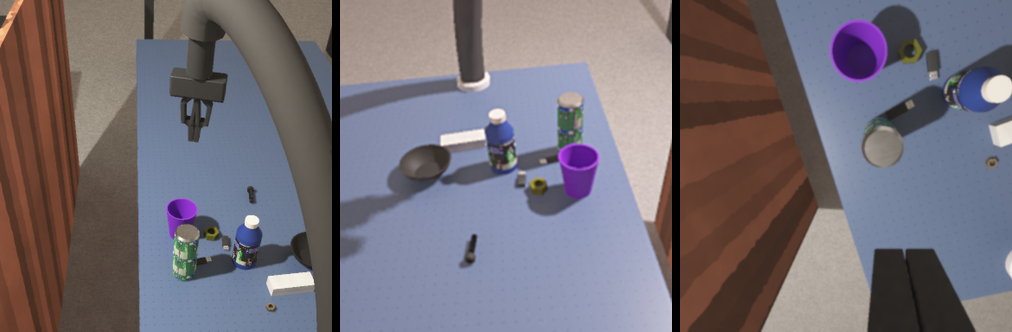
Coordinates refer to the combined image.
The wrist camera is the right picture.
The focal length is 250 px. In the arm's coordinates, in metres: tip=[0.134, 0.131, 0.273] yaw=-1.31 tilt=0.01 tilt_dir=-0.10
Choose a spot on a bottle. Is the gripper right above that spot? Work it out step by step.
Bottle: at (977, 89)
Spot straight below the gripper: (879, 141)
Offset right in the image ≈ 0.121 m
Offset up in the image ≈ 0.060 m
Image right, in the arm's axes = (cos(yaw), sin(yaw)) = (cos(-1.31), sin(-1.31)) = (0.258, -0.966)
Image up, in the arm's axes = (-sin(yaw), cos(yaw)) = (0.966, 0.258)
Move = offset right × image right + offset up × image up = 0.121 × (0.258, -0.966) + 0.060 × (0.966, 0.258) = (0.089, -0.101) m
New position = tip + move = (0.134, 0.131) + (0.089, -0.101) = (0.223, 0.030) m
Length of the move = √(0.089² + (-0.101)²) = 0.135 m
Lined up (within 0.02 m)? 0.135 ≥ 0.02, so no
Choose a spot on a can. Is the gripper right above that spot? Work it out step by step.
Can: at (881, 143)
Spot straight below the gripper: (879, 141)
Offset right in the image ≈ 0.003 m
Offset up in the image ≈ -0.003 m
Image right, in the arm's axes = (cos(yaw), sin(yaw)) = (cos(-1.31), sin(-1.31)) = (0.258, -0.966)
Image up, in the arm's axes = (-sin(yaw), cos(yaw)) = (0.966, 0.258)
Move = offset right × image right + offset up × image up = 0.003 × (0.258, -0.966) + (-0.003) × (0.966, 0.258) = (-0.002, -0.004) m
New position = tip + move = (0.134, 0.131) + (-0.002, -0.004) = (0.132, 0.127) m
Length of the move = √((-0.002)² + (-0.004)²) = 0.004 m
Lined up (within 0.02 m)? 0.004 < 0.02, so yes
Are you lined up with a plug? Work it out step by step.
Plug: at (899, 110)
Spot straight below the gripper: (879, 141)
Offset right in the image ≈ 0.037 m
Offset up in the image ≈ 0.030 m
Image right, in the arm's axes = (cos(yaw), sin(yaw)) = (cos(-1.31), sin(-1.31)) = (0.258, -0.966)
Image up, in the arm's axes = (-sin(yaw), cos(yaw)) = (0.966, 0.258)
Move = offset right × image right + offset up × image up = 0.037 × (0.258, -0.966) + 0.030 × (0.966, 0.258) = (0.039, -0.028) m
New position = tip + move = (0.134, 0.131) + (0.039, -0.028) = (0.173, 0.103) m
Length of the move = √(0.039² + (-0.028)²) = 0.048 m
Lined up (within 0.02 m)? 0.048 ≥ 0.02, so no
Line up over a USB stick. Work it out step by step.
USB stick: at (932, 65)
Spot straight below the gripper: (879, 141)
Offset right in the image ≈ 0.087 m
Offset up in the image ≈ 0.099 m
Image right, in the arm's axes = (cos(yaw), sin(yaw)) = (cos(-1.31), sin(-1.31)) = (0.258, -0.966)
Image up, in the arm's axes = (-sin(yaw), cos(yaw)) = (0.966, 0.258)
Move = offset right × image right + offset up × image up = 0.087 × (0.258, -0.966) + 0.099 × (0.966, 0.258) = (0.118, -0.058) m
New position = tip + move = (0.134, 0.131) + (0.118, -0.058) = (0.252, 0.073) m
Length of the move = √(0.118² + (-0.058)²) = 0.131 m
Lined up before the move (within 0.02 m)? 0.131 ≥ 0.02, so no
